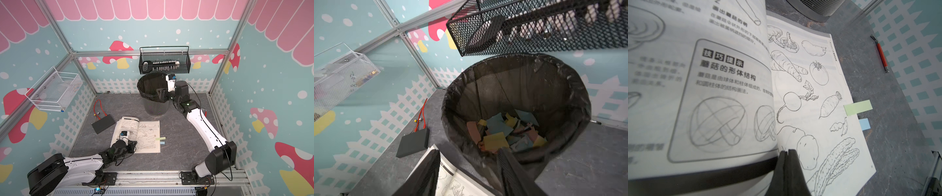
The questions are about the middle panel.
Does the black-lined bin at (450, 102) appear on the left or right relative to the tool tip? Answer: left
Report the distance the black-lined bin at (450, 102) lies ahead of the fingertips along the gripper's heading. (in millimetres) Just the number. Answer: 180
